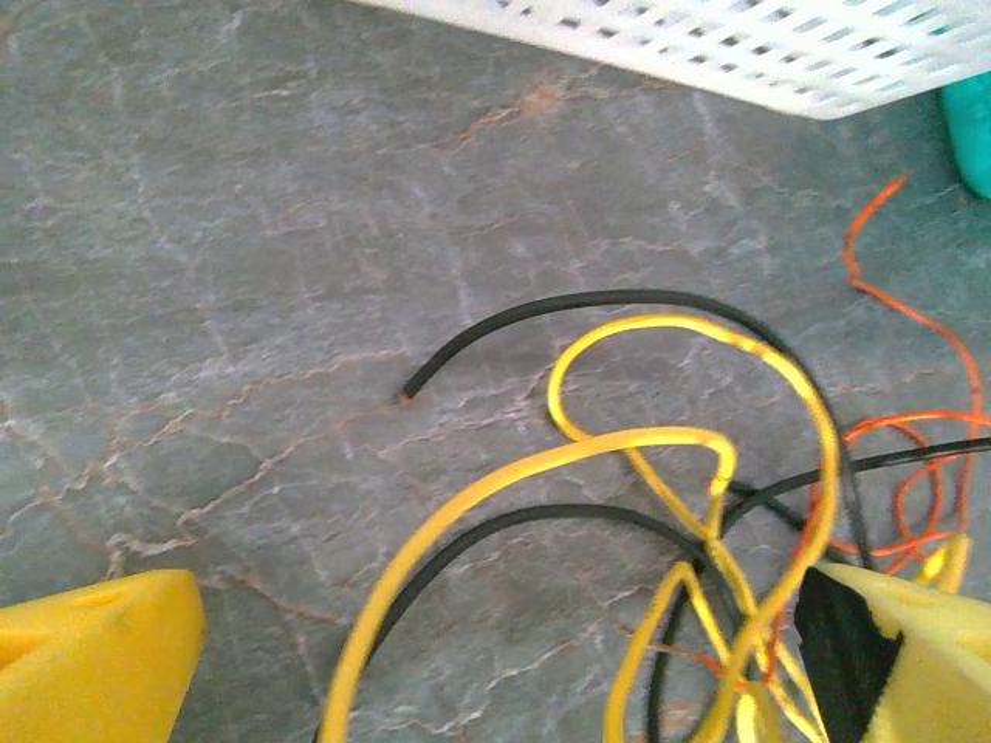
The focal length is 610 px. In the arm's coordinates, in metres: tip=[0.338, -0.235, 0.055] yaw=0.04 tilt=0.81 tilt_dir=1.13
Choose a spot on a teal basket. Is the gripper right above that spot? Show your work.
Teal basket: pixel (962, 109)
Where the gripper would land: (413, 578)
Offset right in the image ~ 0.221 m
Offset up in the image ~ 0.171 m
Image right, in the arm's axes = (cos(yaw), sin(yaw)) = (cos(0.04), sin(0.04)) = (0.999, 0.040)
Image up, in the arm's axes = (-sin(yaw), cos(yaw)) = (-0.040, 0.999)
Move = offset right * image right + offset up * image up = 0.221 * (0.999, 0.040) + 0.171 * (-0.040, 0.999) = (0.214, 0.180) m
New position = tip + move = (0.338, -0.235) + (0.214, 0.180) = (0.552, -0.055) m
Distance to move = sqrt(0.214**2 + 0.180**2) = 0.280 m
Lined up (within 0.02 m)? 0.280 >= 0.02, so no
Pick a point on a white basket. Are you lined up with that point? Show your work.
White basket: pixel (827, 58)
Where the gripper would land: (413, 578)
Offset right in the image ~ 0.101 m
Offset up in the image ~ 0.133 m
Image right, in the arm's axes = (cos(yaw), sin(yaw)) = (cos(0.04), sin(0.04)) = (0.999, 0.040)
Image up, in the arm's axes = (-sin(yaw), cos(yaw)) = (-0.040, 0.999)
Move = offset right * image right + offset up * image up = 0.101 * (0.999, 0.040) + 0.133 * (-0.040, 0.999) = (0.096, 0.137) m
New position = tip + move = (0.338, -0.235) + (0.096, 0.137) = (0.434, -0.098) m
Distance to move = sqrt(0.096**2 + 0.137**2) = 0.167 m
Lined up (within 0.02 m)? 0.167 >= 0.02, so no
